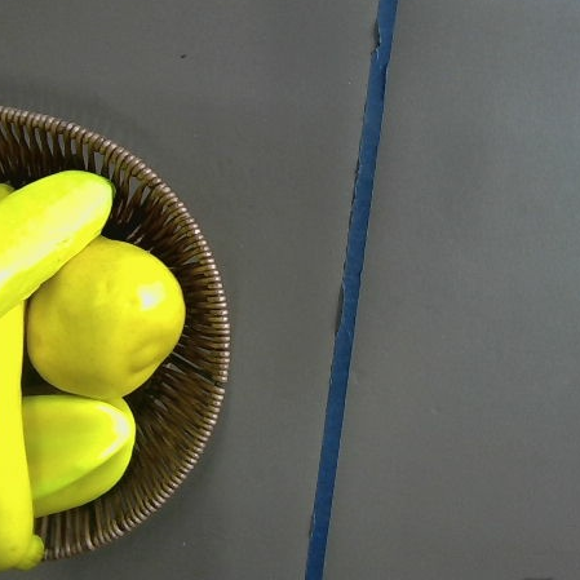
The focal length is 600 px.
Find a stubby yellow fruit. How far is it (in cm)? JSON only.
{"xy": [103, 315], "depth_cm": 26.9}
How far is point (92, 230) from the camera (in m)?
0.28
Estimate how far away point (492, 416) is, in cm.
34.6
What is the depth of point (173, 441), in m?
0.32
